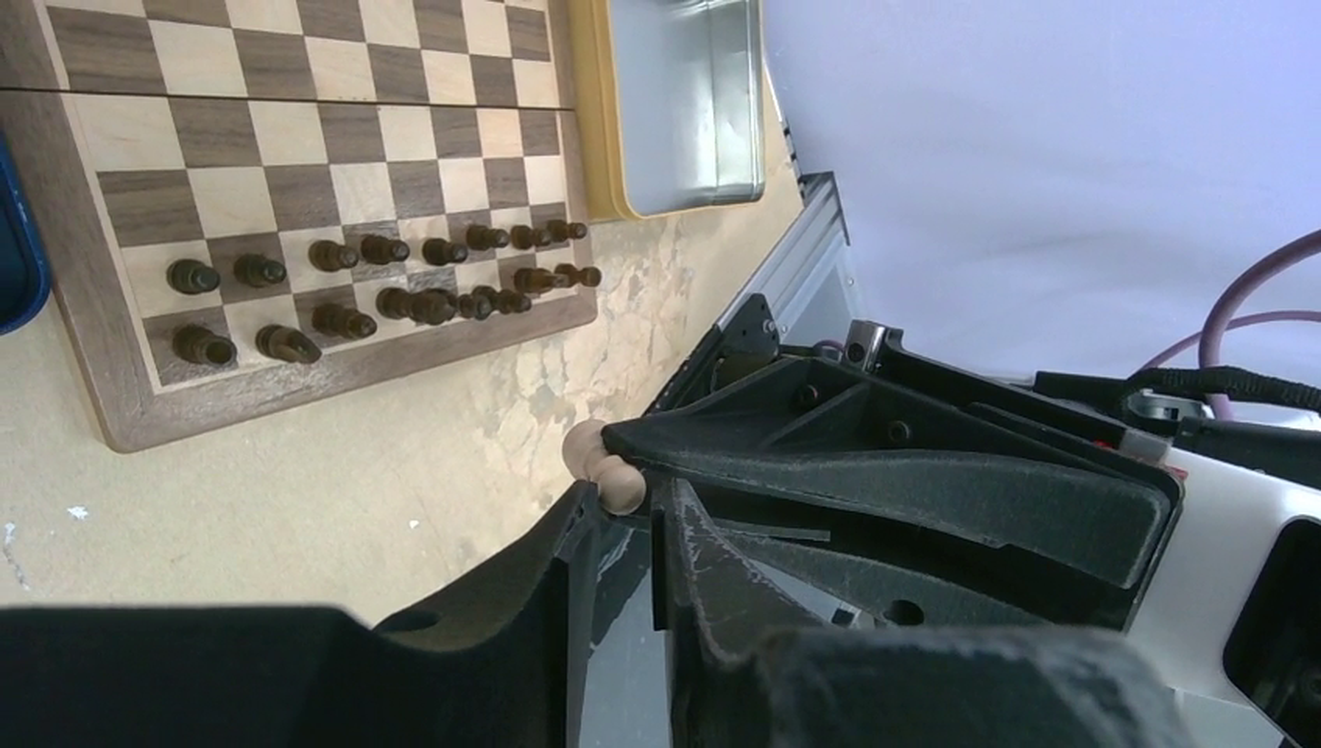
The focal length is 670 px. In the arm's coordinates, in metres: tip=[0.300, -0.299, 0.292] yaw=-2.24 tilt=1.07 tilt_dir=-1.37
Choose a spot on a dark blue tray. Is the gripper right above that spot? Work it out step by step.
Dark blue tray: at (35, 276)
Where the gripper would land: (619, 489)
Gap right in the image ≈ -0.069 m
Gap up in the image ≈ 0.050 m
Image right, in the arm's axes = (cos(yaw), sin(yaw)) = (cos(-2.24), sin(-2.24)) = (-0.620, -0.784)
Image up, in the arm's axes = (-sin(yaw), cos(yaw)) = (0.784, -0.620)
Move = gap right × image right + gap up × image up = -0.069 × (-0.620, -0.784) + 0.050 × (0.784, -0.620) = (0.082, 0.023) m
New position = tip + move = (0.300, -0.299) + (0.082, 0.023) = (0.382, -0.276) m
Length of the move = √(0.082² + 0.023²) = 0.085 m
Lined up (within 0.02 m)? 0.085 ≥ 0.02, so no
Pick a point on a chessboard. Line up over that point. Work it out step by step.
Chessboard: at (240, 131)
Where the gripper would land: (619, 489)
Gap right in the image ≈ 0.007 m (as if seen from straight overhead; perspective puts the point's pixel left of the landing spot)
Gap up in the image ≈ 0.119 m
Image right, in the arm's axes = (cos(yaw), sin(yaw)) = (cos(-2.24), sin(-2.24)) = (-0.620, -0.784)
Image up, in the arm's axes = (-sin(yaw), cos(yaw)) = (0.784, -0.620)
Move = gap right × image right + gap up × image up = 0.007 × (-0.620, -0.784) + 0.119 × (0.784, -0.620) = (0.089, -0.079) m
New position = tip + move = (0.300, -0.299) + (0.089, -0.079) = (0.389, -0.378) m
Length of the move = √(0.089² + (-0.079)²) = 0.119 m
Lined up before the move (within 0.02 m)? 0.119 ≥ 0.02, so no
